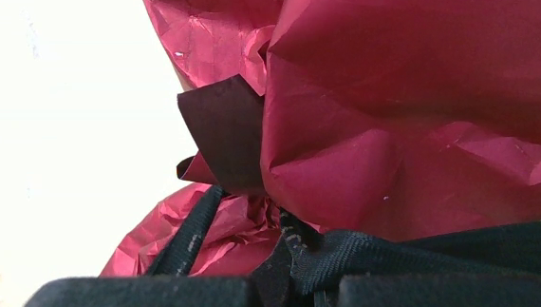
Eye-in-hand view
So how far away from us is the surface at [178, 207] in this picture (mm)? around 169 mm
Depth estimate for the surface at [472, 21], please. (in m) around 0.076 m
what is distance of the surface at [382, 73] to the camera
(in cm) around 9.1 cm
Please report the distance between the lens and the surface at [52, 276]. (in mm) around 274 mm
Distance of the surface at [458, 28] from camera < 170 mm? yep
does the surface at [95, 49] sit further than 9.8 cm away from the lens yep
